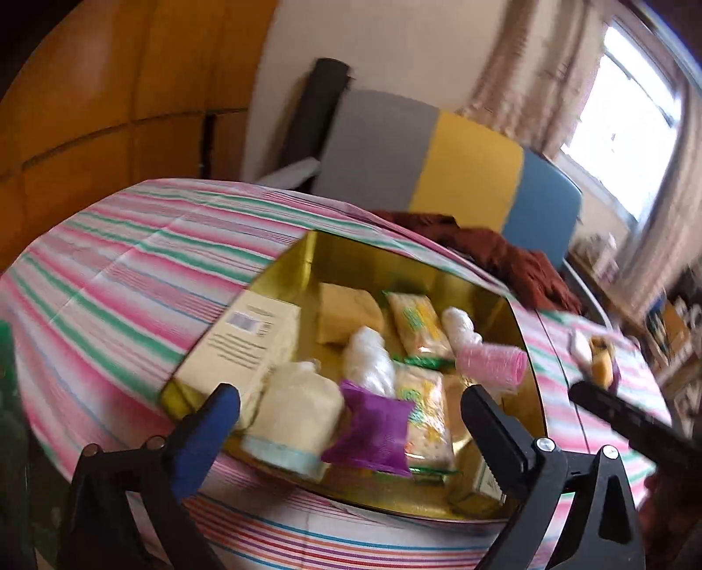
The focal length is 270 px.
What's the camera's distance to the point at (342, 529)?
0.134 meters.
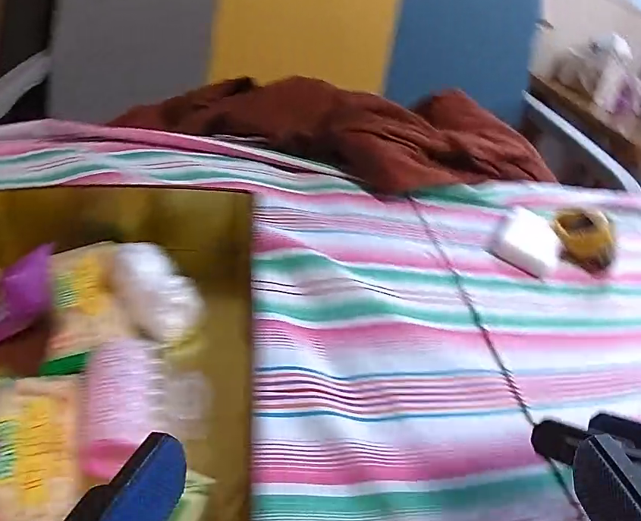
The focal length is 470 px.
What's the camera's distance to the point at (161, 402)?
0.194 meters.
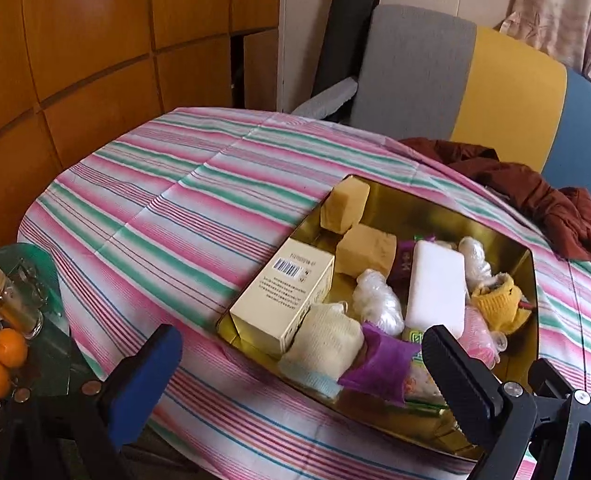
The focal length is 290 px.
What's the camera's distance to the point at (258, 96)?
1.230 meters.
